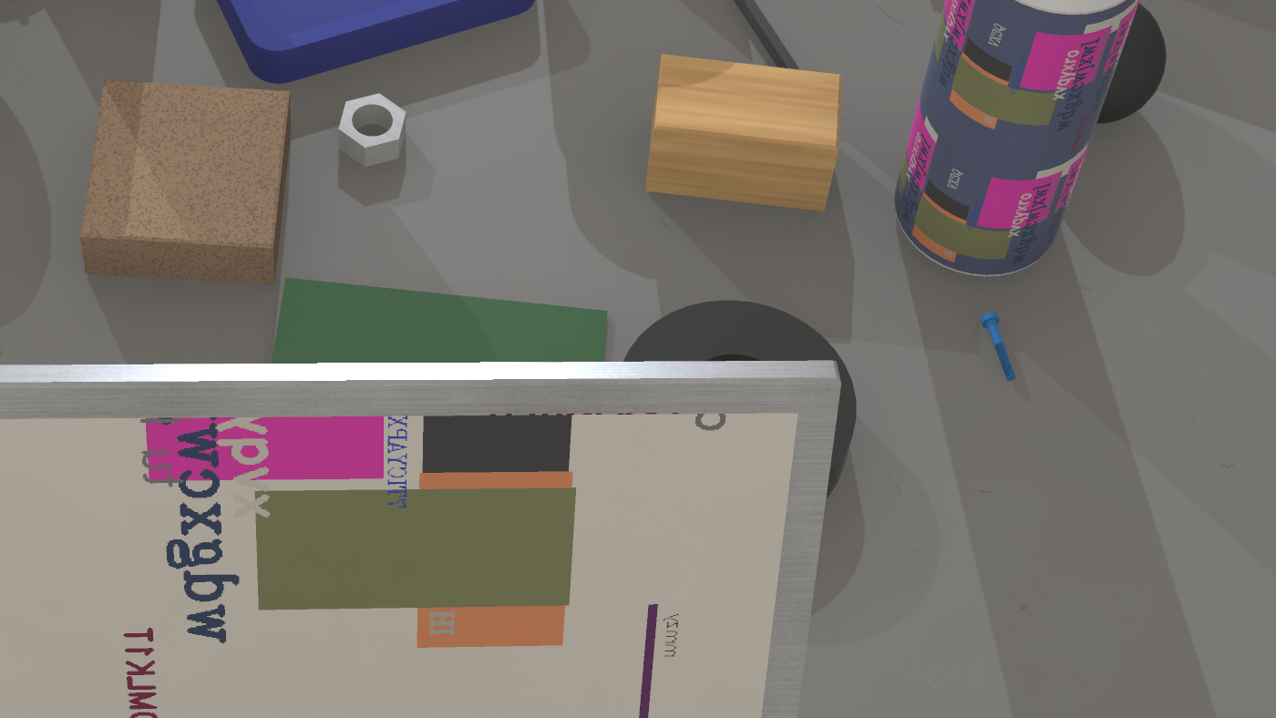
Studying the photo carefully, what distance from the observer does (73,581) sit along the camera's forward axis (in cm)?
64.1

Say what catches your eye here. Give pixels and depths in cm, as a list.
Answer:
- nut (372, 115): 89.2 cm
- bolt (998, 343): 86.4 cm

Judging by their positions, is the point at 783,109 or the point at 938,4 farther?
the point at 938,4

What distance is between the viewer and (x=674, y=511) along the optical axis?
0.643 meters

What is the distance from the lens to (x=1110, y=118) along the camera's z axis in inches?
35.54

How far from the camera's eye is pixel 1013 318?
2.869ft

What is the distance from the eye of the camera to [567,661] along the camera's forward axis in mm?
670

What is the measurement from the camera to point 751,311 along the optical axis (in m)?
0.844

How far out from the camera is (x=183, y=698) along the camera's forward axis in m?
0.667

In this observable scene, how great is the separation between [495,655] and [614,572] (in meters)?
0.037

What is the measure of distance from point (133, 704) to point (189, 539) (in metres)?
0.054

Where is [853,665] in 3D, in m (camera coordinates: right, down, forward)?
(0.061, 0.087, 0.803)

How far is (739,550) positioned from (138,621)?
14.0cm

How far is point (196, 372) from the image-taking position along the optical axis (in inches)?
24.12

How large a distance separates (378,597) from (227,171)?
0.241 metres

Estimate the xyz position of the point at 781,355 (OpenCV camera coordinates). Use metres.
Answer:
(0.043, -0.001, 0.836)

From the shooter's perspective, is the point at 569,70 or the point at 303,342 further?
the point at 569,70

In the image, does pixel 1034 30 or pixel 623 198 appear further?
pixel 623 198
